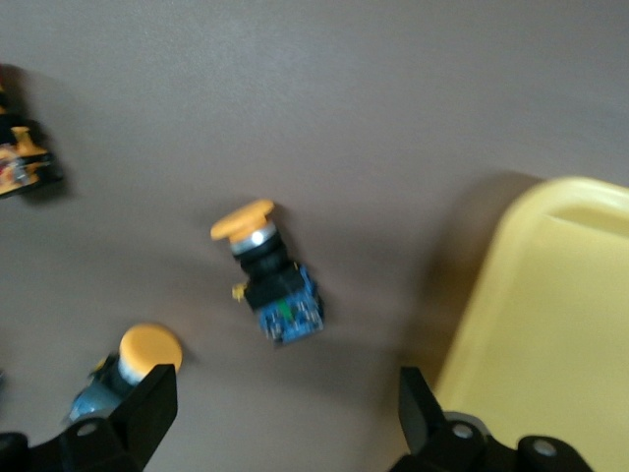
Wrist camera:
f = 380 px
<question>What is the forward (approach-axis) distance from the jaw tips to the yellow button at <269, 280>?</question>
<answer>4.2 centimeters</answer>
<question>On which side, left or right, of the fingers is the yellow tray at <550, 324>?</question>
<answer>right</answer>
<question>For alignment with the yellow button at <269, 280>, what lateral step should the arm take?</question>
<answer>left 1.4 centimeters</answer>
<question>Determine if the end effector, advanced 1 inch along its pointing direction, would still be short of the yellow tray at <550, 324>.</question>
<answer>yes</answer>
